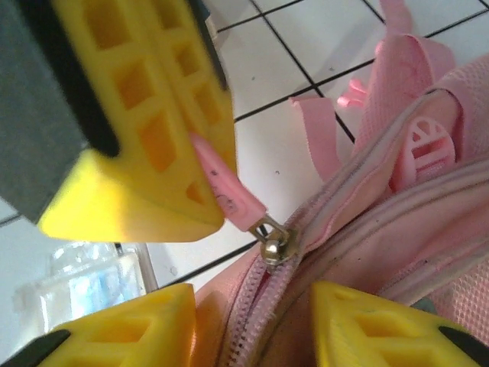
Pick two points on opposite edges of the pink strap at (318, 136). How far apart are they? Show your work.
True size ≈ 2.6 cm
Endpoints: (307, 140), (336, 130)
Size in the image = sqrt((336 - 307)^2 + (140 - 130)^2) = 31 px
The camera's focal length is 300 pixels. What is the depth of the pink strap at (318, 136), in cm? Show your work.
Distance = focal length * true size / size in the image = 300 * 2.6 / 31 = 25.2 cm
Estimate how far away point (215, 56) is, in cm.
8.4
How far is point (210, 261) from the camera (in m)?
0.213
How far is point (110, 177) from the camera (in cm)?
5.1
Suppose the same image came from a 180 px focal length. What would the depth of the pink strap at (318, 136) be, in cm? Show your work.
Distance = focal length * true size / size in the image = 180 * 2.6 / 31 = 15.1 cm
